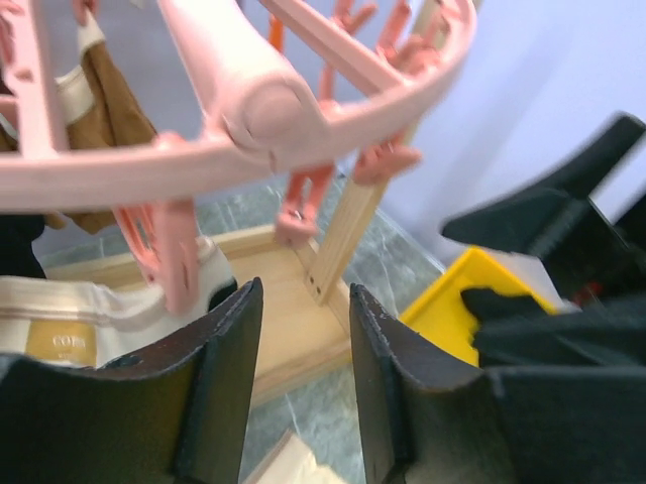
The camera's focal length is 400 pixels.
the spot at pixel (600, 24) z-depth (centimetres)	51.7
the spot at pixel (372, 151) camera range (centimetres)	18.6
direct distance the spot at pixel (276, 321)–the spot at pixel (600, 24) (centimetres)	59.1
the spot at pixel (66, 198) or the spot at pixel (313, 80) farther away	spot at pixel (313, 80)
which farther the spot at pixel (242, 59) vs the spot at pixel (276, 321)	spot at pixel (276, 321)
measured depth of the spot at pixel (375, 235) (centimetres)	76.9
